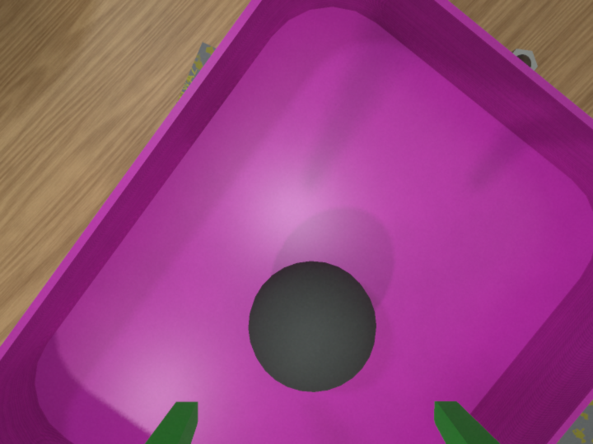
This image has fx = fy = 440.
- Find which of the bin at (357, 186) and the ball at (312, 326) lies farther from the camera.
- The bin.
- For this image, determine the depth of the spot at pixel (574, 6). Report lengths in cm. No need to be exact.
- 26 cm or so.
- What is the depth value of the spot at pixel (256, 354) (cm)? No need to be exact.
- Depth: 22 cm.
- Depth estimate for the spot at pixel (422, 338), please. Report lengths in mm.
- 271 mm or so.
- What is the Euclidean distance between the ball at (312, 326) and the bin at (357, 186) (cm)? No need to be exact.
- That's roughly 10 cm.
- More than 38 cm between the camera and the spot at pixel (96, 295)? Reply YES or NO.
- NO
